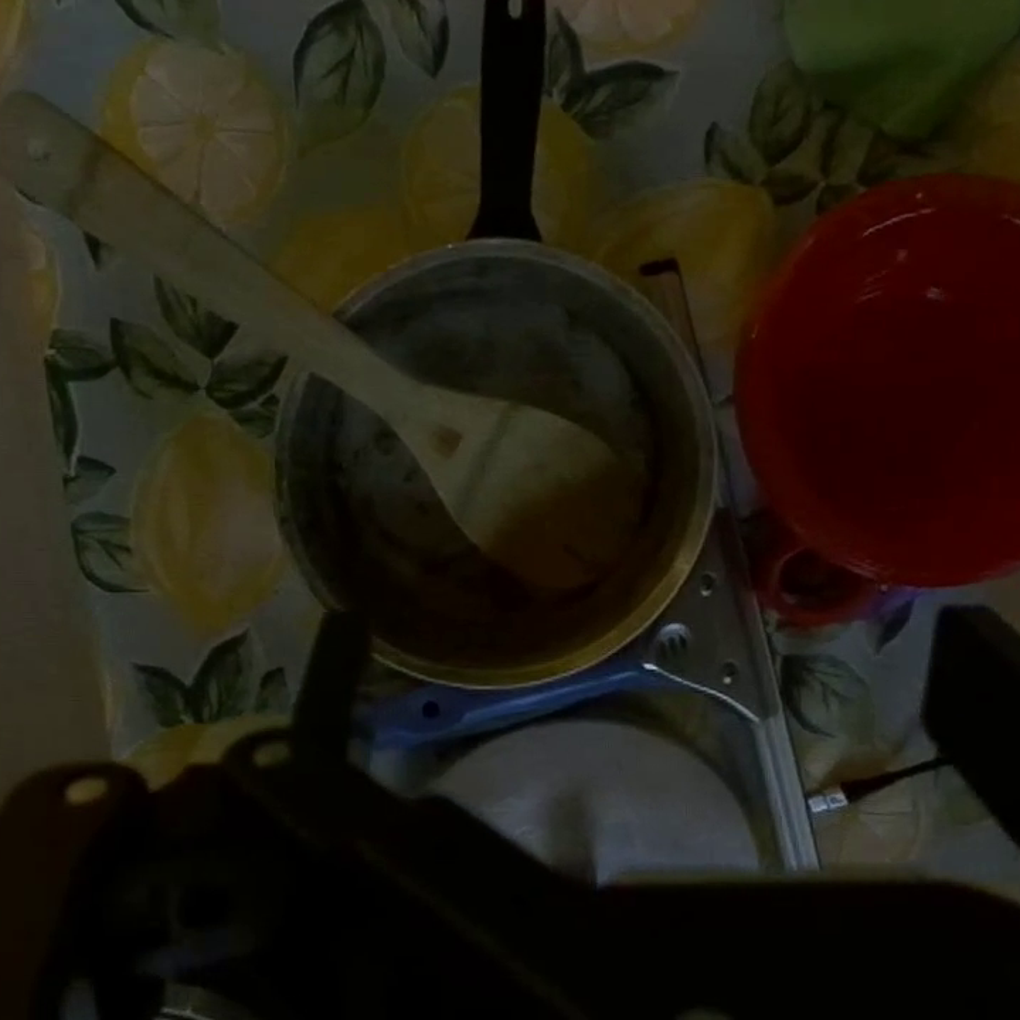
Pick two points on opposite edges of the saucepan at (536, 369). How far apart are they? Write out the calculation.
True span ≈ 14.0 cm
Opposite edges: (367, 283), (714, 460)
Span in the image = √((714 - 367)² + (460 - 283)²) = 390 px
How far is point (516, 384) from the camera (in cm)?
42.2
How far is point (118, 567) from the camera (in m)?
0.441
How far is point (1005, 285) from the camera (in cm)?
38.8
